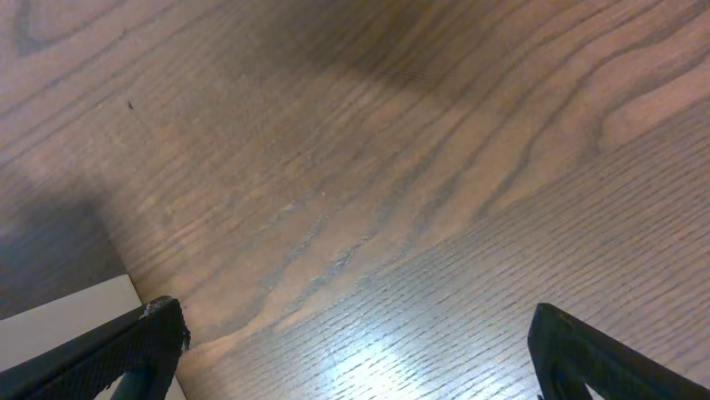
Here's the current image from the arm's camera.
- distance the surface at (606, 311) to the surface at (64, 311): 30.3 cm.
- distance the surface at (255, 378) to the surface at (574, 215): 22.2 cm.
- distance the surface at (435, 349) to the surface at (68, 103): 29.2 cm.
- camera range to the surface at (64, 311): 19.7 cm.
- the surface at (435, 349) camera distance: 21.8 cm.
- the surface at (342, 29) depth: 21.3 cm.
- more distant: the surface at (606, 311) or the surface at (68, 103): The surface at (68, 103).
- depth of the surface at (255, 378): 23.8 cm.
